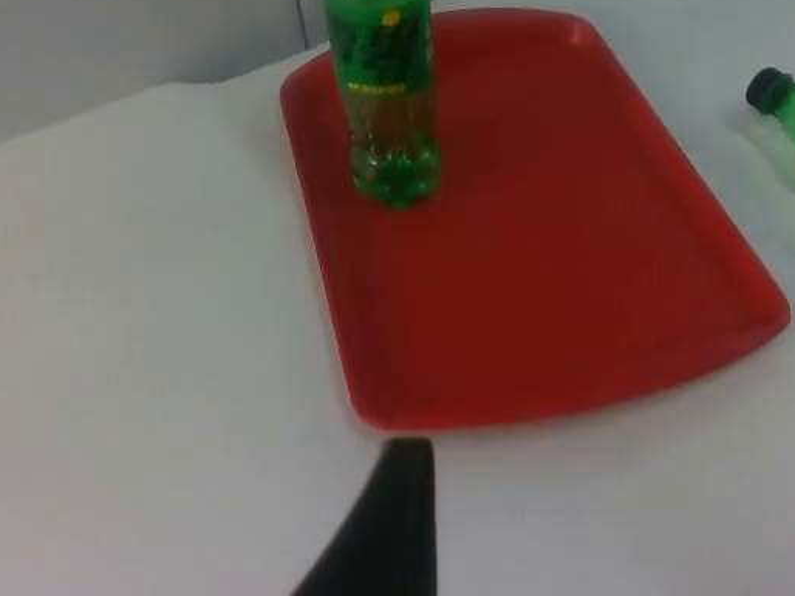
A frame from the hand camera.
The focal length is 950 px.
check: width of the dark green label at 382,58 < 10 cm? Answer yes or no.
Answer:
yes
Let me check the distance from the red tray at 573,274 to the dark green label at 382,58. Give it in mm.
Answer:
177 mm
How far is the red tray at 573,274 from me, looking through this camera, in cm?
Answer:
58.9 cm
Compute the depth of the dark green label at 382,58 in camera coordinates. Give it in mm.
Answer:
550 mm
